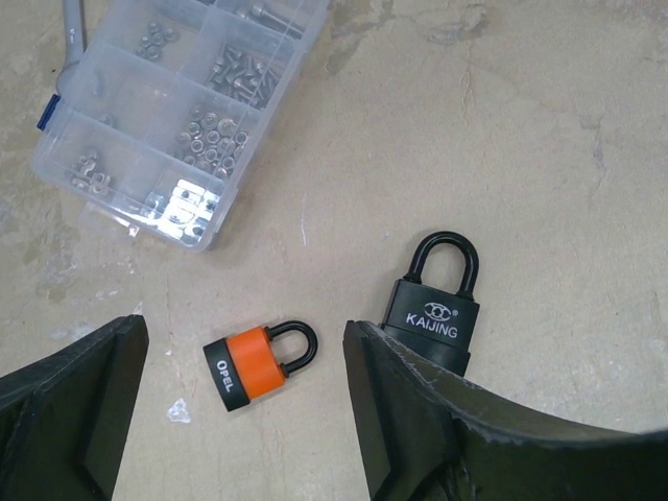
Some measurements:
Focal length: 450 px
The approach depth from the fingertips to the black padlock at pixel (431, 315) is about 7.3 centimetres.
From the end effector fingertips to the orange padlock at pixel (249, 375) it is 14.8 centimetres.
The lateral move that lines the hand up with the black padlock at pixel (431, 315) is 10.8 centimetres right.
